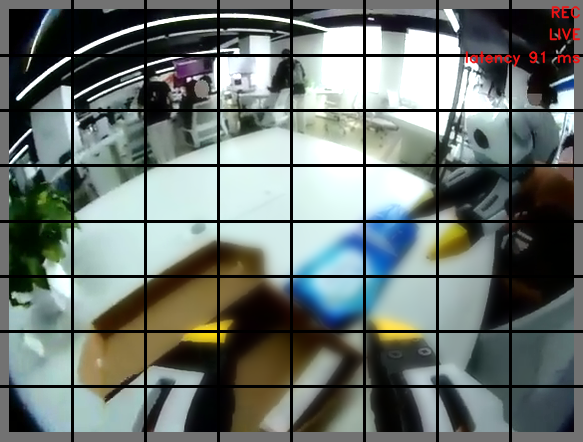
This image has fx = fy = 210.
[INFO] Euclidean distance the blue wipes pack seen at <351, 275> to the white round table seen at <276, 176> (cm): 42.4
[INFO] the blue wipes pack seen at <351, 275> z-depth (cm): 32.2
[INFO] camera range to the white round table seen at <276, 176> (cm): 65.1
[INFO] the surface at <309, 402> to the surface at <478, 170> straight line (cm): 32.2
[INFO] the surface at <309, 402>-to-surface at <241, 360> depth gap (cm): 8.7
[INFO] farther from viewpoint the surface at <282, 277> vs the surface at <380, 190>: surface at <380, 190>
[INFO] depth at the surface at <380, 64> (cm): 357.2
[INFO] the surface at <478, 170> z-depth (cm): 17.1
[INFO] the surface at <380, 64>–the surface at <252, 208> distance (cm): 518.8
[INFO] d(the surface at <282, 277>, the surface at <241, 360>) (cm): 16.3
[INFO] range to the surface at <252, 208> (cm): 52.1
